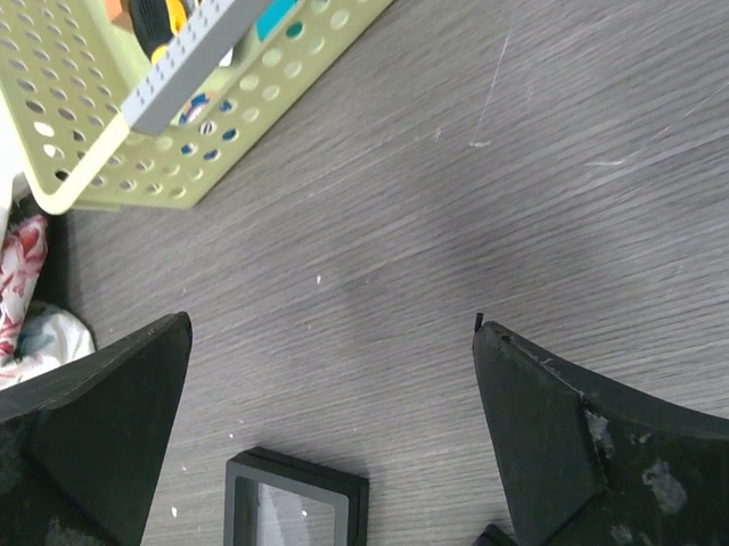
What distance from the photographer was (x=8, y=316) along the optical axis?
28.5 centimetres

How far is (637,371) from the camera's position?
0.179 metres

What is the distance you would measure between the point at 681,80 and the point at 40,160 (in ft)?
0.851

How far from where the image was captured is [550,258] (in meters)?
0.192

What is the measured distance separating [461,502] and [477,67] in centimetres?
18.1

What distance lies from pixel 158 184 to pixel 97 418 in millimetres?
171

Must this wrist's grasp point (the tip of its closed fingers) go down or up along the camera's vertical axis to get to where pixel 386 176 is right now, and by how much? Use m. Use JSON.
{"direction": "up", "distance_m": 0.061}

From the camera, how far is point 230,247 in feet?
0.873

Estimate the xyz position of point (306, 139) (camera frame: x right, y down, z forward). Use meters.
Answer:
(-0.029, -0.066, 0.244)

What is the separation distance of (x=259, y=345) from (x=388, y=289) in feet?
0.264

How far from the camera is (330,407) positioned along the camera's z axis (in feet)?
0.777

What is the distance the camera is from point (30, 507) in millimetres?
71

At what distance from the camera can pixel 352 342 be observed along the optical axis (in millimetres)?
232

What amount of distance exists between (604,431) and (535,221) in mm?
128

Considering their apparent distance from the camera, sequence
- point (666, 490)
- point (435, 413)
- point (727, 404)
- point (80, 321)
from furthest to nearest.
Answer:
point (80, 321) → point (435, 413) → point (727, 404) → point (666, 490)

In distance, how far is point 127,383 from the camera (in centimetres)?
10.4

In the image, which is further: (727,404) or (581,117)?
(581,117)

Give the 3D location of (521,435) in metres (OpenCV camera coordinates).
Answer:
(0.035, 0.037, 0.113)

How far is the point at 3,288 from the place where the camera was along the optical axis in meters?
0.288

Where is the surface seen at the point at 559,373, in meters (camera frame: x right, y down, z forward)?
(0.039, 0.020, 0.101)

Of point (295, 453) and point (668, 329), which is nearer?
point (668, 329)

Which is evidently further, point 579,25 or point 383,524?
point 383,524

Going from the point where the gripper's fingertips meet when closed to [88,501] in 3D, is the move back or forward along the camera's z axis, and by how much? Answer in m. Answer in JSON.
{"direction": "back", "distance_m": 0.061}

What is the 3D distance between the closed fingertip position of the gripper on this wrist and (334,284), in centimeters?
8.8

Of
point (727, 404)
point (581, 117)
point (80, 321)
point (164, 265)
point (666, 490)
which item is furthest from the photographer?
point (80, 321)

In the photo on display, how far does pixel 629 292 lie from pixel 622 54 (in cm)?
8.6

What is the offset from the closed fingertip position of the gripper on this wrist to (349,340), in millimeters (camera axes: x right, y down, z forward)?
(3, 15, 84)
